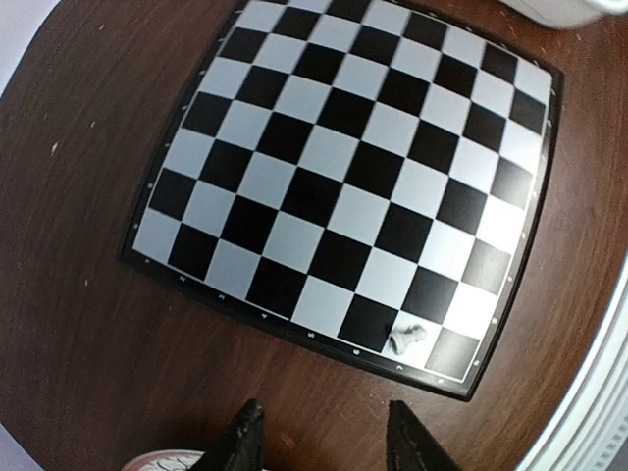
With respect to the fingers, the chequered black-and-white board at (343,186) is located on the right.
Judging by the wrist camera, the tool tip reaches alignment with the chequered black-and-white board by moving up.
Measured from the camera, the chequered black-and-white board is twenty-one centimetres away.
